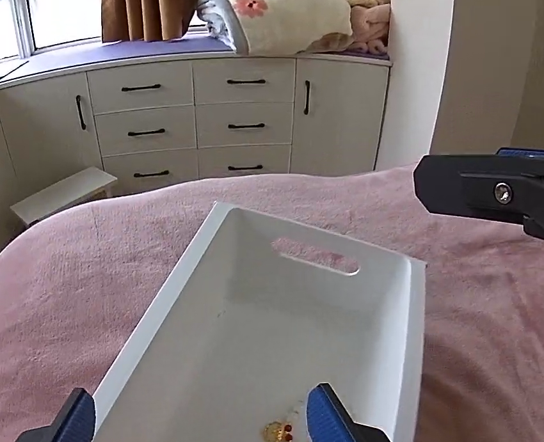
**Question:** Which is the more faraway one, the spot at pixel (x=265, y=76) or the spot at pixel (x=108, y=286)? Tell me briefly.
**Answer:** The spot at pixel (x=265, y=76), it's more distant.

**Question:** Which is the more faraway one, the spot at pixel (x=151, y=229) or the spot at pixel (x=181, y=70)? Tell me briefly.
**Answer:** The spot at pixel (x=181, y=70), it's more distant.

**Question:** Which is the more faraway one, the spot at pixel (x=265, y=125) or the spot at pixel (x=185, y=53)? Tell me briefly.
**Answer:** The spot at pixel (x=265, y=125), it's more distant.

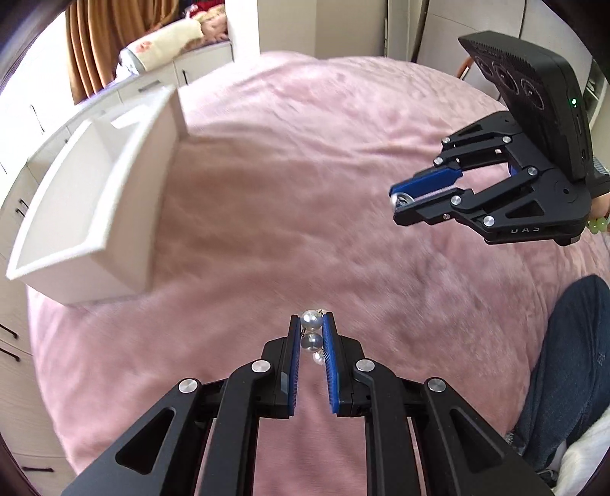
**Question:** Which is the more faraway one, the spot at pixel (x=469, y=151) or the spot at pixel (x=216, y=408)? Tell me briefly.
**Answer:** The spot at pixel (x=469, y=151), it's more distant.

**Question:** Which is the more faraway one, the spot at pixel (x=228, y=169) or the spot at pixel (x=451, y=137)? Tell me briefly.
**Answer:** The spot at pixel (x=228, y=169), it's more distant.

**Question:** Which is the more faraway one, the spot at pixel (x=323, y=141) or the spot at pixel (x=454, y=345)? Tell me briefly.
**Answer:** The spot at pixel (x=323, y=141), it's more distant.

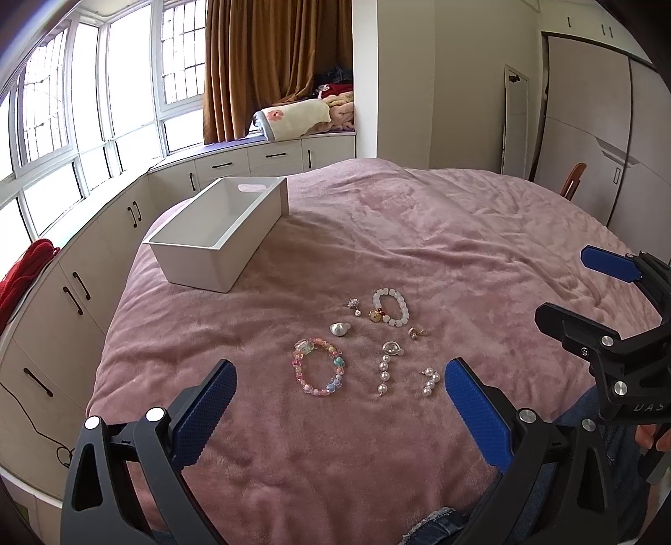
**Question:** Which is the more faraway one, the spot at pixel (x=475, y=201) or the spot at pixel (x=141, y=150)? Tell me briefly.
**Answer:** The spot at pixel (x=141, y=150), it's more distant.

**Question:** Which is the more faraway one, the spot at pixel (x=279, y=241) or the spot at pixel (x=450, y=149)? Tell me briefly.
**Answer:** The spot at pixel (x=450, y=149), it's more distant.

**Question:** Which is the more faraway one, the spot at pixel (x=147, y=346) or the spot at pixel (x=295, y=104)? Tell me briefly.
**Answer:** The spot at pixel (x=295, y=104), it's more distant.

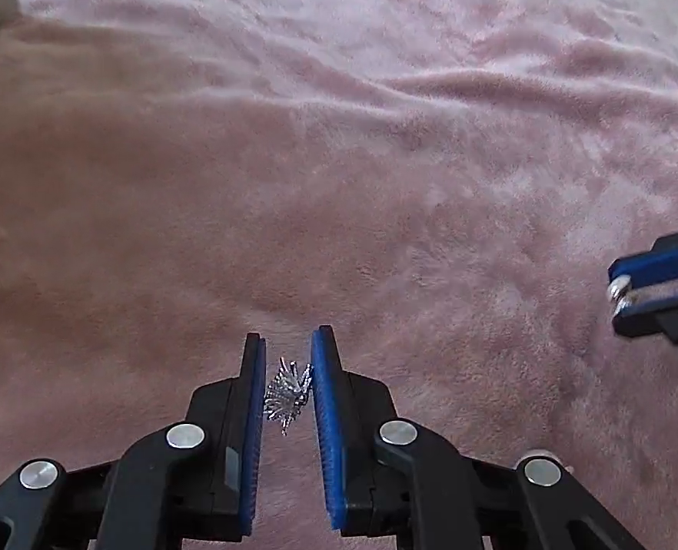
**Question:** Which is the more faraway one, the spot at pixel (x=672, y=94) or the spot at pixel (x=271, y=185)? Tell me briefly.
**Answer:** The spot at pixel (x=672, y=94), it's more distant.

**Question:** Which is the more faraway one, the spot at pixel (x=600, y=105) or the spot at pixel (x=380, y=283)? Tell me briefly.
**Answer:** The spot at pixel (x=600, y=105), it's more distant.

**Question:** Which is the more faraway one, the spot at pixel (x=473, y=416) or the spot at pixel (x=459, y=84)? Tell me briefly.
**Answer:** The spot at pixel (x=459, y=84), it's more distant.

